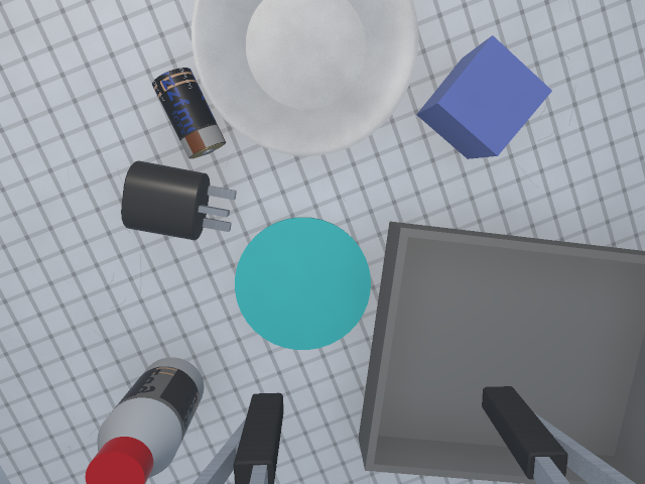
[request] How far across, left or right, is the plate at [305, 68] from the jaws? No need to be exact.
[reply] Left 1 inch.
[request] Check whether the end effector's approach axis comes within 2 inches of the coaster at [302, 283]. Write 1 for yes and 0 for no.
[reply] 1
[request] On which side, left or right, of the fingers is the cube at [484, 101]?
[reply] Right.
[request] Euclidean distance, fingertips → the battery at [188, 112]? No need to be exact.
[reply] About 8 inches.
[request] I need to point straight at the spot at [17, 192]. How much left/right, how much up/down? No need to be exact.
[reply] Left 9 inches, up 2 inches.
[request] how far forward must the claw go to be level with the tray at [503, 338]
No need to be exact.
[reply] About 6 inches.
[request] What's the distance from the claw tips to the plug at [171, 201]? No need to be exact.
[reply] About 7 inches.
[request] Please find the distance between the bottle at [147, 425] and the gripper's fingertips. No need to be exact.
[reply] About 6 inches.
